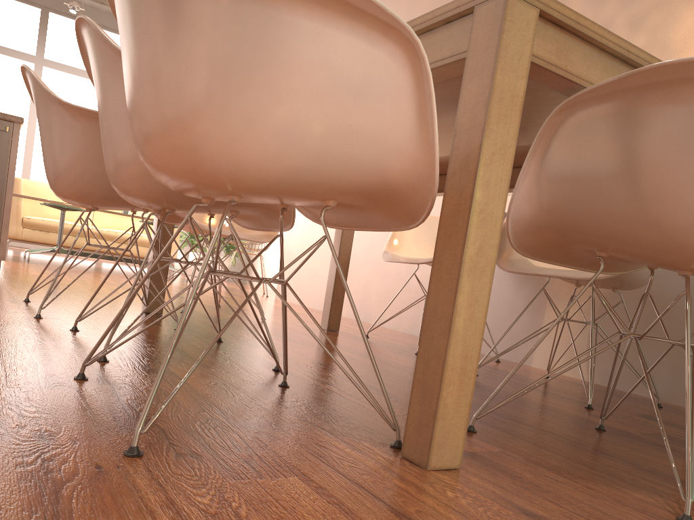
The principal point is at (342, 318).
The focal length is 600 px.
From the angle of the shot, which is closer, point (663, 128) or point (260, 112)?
point (260, 112)

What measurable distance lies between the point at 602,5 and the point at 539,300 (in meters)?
1.42

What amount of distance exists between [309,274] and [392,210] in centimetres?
393

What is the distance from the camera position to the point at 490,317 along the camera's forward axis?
325cm

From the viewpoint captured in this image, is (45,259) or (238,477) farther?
(45,259)

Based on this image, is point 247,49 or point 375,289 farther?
point 375,289

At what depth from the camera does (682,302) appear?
93.9 inches

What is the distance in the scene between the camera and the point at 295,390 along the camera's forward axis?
1495 mm

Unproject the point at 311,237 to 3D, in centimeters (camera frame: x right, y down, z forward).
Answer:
(-26, -69, 508)

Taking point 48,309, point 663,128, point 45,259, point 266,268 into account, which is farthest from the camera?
point 266,268

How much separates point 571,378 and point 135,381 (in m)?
2.05

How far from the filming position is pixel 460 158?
1.00 m

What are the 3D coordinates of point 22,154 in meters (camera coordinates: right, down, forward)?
(-4.17, -2.13, 7.78)

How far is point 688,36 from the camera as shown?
2466mm

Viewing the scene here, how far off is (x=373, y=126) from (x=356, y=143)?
0.13 ft

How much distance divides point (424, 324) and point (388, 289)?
3.04 m

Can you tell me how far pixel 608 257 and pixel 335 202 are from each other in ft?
2.25

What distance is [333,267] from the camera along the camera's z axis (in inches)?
126

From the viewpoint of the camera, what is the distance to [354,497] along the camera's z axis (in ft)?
2.72

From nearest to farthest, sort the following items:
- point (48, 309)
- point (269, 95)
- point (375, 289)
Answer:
point (269, 95) → point (48, 309) → point (375, 289)

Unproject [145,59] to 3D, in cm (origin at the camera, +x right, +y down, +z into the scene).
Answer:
(-31, -41, 95)

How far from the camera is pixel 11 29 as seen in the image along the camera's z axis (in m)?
7.52

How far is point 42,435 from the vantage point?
2.89 feet
